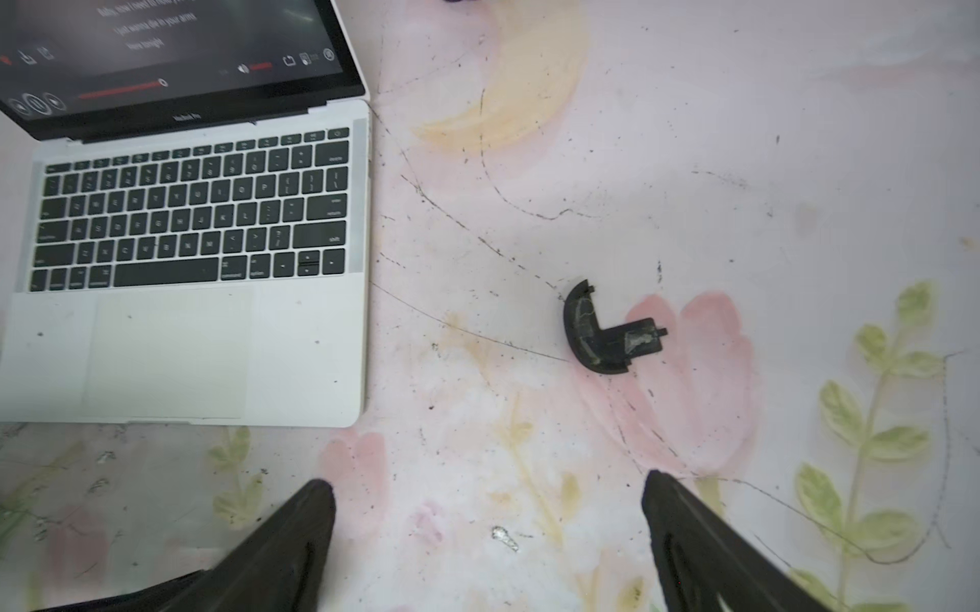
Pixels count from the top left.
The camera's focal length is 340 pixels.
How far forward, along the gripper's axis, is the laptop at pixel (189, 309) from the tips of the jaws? About 15.6 cm, forward only.
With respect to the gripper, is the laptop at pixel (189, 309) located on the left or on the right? That's left.
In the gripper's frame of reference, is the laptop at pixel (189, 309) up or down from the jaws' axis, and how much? It's 3.0 cm down.
